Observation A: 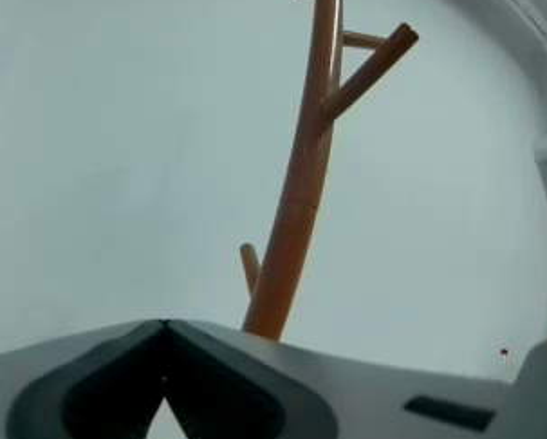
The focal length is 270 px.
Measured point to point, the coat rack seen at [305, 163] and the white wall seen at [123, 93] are 25.6 in apart.
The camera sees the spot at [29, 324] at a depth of 20.5 in.
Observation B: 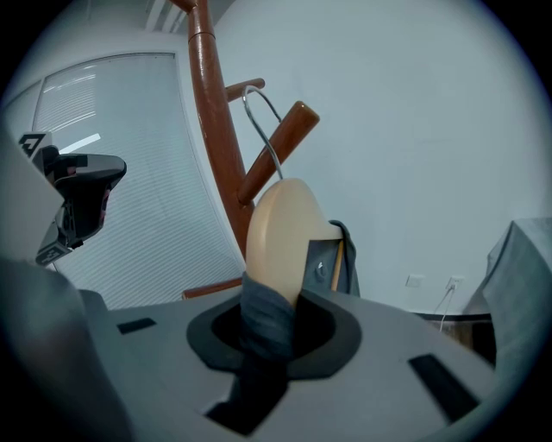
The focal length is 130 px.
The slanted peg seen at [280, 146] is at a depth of 2.9 in.
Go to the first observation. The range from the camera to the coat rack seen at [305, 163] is 7.6 in.
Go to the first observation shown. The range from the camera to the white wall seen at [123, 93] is 23.7 in.
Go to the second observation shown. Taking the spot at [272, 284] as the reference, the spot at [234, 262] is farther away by 32.1 in.
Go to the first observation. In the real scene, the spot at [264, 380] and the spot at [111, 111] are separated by 29.2 in, point to point.
